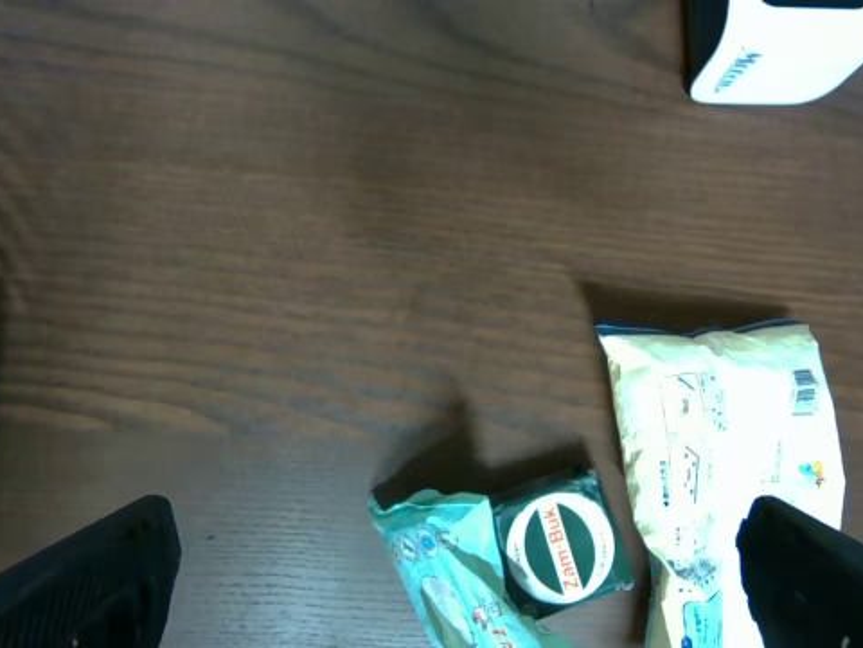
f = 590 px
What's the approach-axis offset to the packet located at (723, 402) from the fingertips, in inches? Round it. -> 6
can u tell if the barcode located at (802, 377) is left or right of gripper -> right
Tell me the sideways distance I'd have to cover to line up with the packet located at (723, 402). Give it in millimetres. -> right: 128
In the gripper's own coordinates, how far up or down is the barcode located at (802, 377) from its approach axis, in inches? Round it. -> down: 3
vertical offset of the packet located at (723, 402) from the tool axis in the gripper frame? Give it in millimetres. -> down: 82
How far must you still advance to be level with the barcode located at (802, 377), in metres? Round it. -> 0.18
